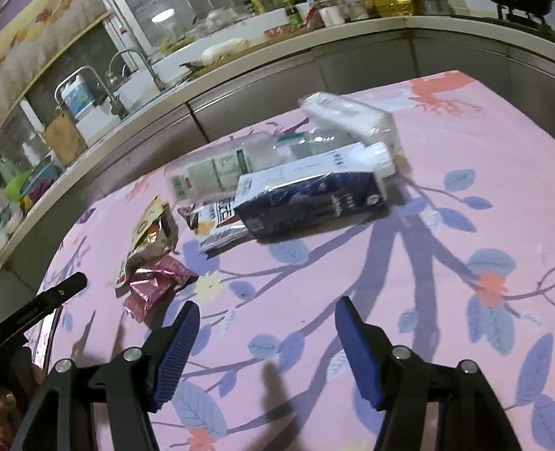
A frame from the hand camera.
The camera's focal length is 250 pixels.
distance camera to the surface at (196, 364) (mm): 176
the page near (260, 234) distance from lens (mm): not in the image
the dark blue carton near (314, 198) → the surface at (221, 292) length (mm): 116
